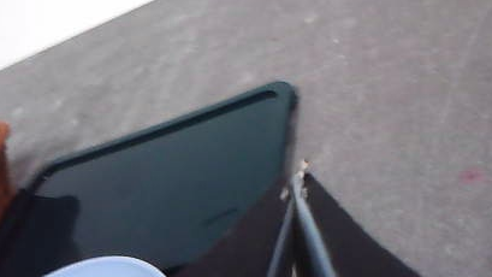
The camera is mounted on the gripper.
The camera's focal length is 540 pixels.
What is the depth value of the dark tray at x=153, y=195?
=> roughly 15.5 inches
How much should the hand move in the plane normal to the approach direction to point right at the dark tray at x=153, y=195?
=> 4.1 inches left; 5.8 inches down
